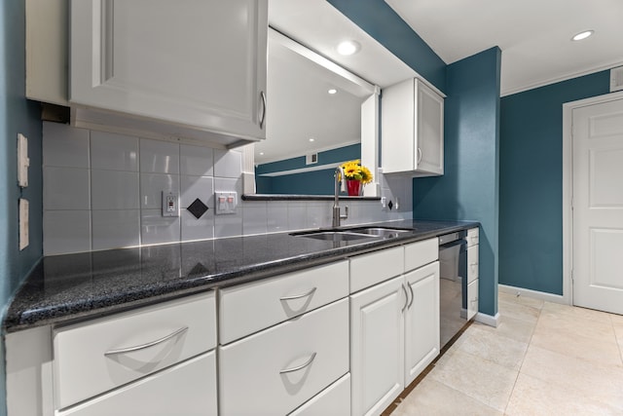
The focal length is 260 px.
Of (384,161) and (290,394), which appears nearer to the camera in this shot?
(290,394)

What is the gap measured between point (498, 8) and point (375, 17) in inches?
36.8

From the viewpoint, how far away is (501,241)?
10.4ft

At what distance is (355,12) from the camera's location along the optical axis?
1.50 meters

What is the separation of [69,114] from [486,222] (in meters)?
2.79

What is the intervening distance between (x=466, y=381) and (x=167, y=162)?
79.2 inches

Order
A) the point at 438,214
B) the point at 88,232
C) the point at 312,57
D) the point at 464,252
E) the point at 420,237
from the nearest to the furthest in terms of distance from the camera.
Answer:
1. the point at 88,232
2. the point at 420,237
3. the point at 312,57
4. the point at 464,252
5. the point at 438,214

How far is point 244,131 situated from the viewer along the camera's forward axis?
3.40 ft

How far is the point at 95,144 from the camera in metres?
1.00

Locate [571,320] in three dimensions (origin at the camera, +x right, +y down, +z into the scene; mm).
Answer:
(2351, 1011, 2377)

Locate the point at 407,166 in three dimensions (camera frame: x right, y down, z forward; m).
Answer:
(0.81, -0.35, 2.22)

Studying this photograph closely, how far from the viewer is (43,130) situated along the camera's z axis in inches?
35.7

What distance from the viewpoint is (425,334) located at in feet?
5.01

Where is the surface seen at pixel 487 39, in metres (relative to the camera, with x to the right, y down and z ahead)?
(1.45, -1.39, 2.17)

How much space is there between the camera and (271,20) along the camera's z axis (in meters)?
1.46

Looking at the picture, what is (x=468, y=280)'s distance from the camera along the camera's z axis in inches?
84.6

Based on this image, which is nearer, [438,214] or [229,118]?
[229,118]

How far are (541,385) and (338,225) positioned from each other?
58.4 inches

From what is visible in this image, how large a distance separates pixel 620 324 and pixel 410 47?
9.68 ft

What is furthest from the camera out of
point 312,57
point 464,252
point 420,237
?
point 464,252

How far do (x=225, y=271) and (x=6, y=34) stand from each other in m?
0.66

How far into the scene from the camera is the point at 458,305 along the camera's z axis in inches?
77.6

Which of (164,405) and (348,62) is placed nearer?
(164,405)
